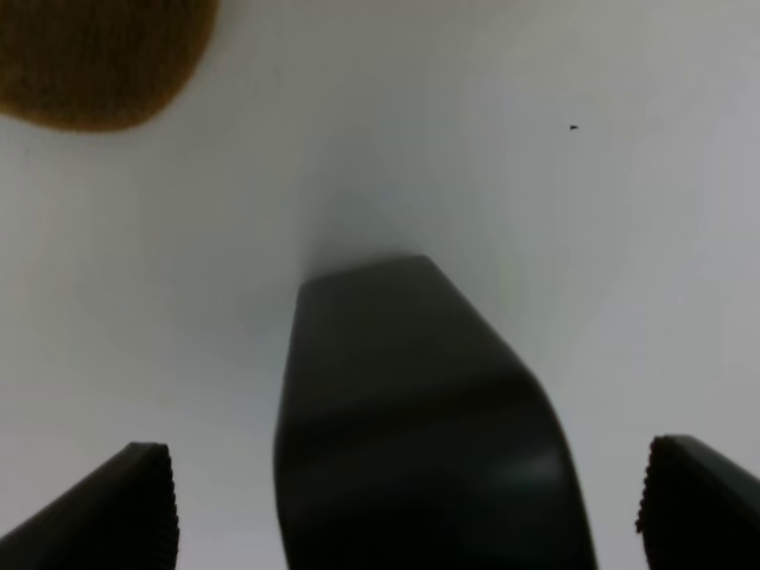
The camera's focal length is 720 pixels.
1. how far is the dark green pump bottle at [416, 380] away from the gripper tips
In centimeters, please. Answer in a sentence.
Measured from the fingertips, the dark green pump bottle at [416, 380] is 3.6 centimeters away.
